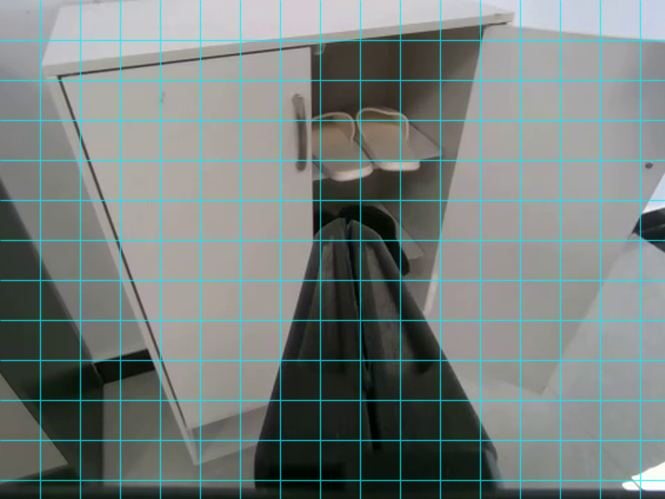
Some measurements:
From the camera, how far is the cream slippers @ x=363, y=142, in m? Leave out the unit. 0.69
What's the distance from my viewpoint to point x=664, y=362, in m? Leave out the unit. 1.07
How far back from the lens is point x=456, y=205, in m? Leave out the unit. 0.69
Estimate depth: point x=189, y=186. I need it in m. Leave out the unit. 0.51
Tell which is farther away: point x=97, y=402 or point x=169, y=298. point x=97, y=402
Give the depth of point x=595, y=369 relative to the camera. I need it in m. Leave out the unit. 1.04
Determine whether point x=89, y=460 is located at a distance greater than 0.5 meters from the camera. yes
